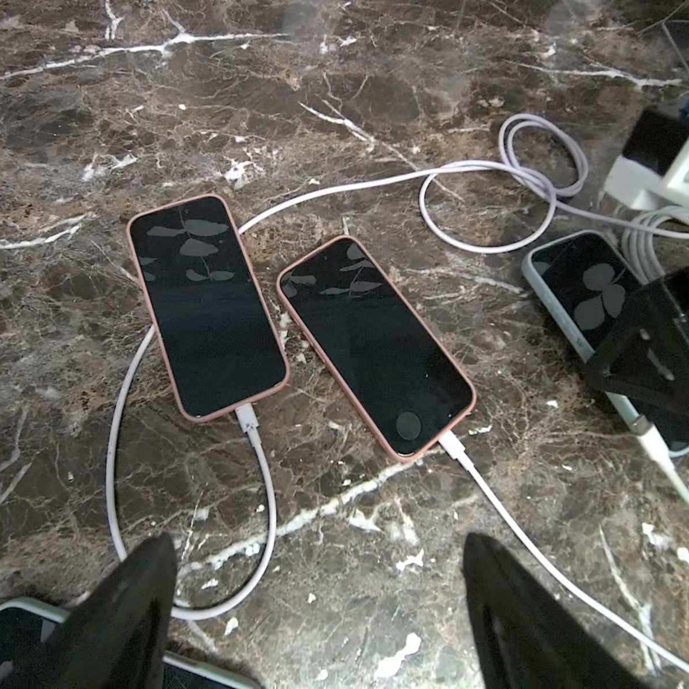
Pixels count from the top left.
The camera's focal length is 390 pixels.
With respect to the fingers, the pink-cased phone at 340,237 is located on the right.
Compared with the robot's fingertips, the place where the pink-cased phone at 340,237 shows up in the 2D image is higher.
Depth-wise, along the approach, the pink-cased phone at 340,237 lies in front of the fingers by 9.1 inches.
